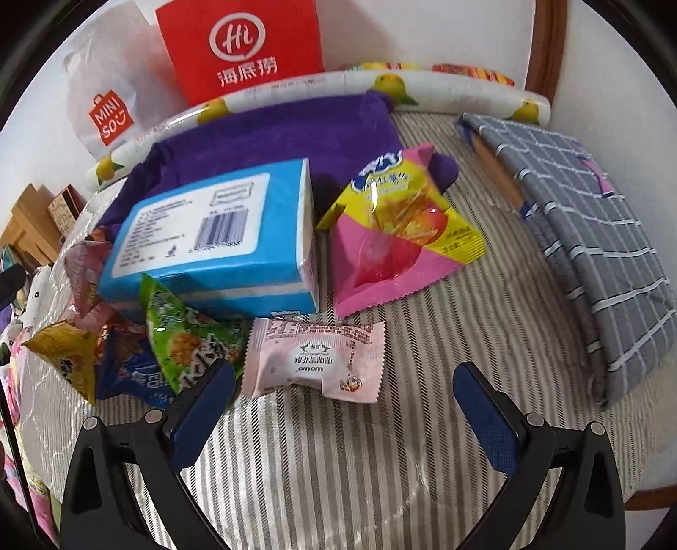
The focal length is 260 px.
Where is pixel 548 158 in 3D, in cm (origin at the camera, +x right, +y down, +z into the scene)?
(23.7, -15.0, 20.4)

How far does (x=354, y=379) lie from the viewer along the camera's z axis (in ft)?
0.412

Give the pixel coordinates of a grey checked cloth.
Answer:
[584, 237]

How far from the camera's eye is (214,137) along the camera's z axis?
0.958 feet

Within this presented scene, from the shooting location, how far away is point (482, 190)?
0.219 metres

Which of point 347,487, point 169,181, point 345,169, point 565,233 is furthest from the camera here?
point 169,181

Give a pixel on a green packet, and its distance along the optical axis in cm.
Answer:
(186, 334), 11.3 cm

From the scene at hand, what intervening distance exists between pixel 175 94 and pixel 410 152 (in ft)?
1.421

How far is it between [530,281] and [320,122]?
0.297 m

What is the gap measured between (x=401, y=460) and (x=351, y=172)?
0.229m

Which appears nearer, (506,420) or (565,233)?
(506,420)

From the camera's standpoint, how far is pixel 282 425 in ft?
0.423

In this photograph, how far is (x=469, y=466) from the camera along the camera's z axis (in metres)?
0.108

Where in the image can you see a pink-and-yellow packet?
(394,237)

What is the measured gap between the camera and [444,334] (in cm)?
15.1

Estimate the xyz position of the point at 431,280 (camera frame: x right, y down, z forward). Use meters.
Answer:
(0.055, -0.005, 0.157)

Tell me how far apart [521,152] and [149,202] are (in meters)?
0.339

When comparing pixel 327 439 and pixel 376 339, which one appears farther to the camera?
pixel 376 339

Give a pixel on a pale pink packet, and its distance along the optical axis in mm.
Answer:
(315, 360), 127 mm

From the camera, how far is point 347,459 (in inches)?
4.64

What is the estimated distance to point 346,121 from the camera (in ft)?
0.917
